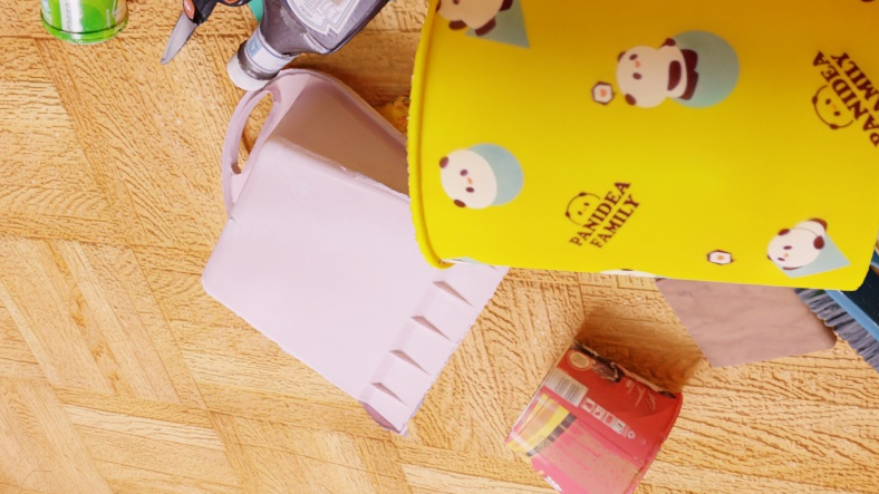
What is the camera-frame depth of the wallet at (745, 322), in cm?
82.5
